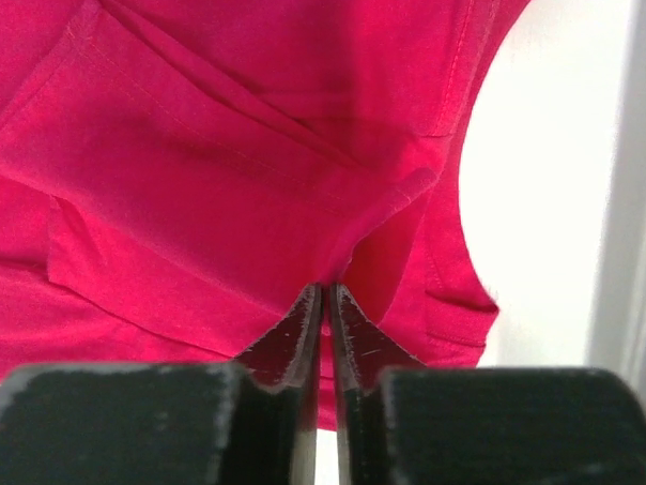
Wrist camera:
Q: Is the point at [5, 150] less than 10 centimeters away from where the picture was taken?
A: Nope.
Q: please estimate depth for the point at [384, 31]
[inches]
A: 6.5 inches.
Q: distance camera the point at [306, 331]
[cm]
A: 9.6 centimeters.
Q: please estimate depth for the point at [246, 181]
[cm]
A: 18.8 centimeters.
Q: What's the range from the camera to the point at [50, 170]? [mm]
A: 187 millimeters.
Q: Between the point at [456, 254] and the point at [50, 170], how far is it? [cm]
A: 19.4 centimeters.
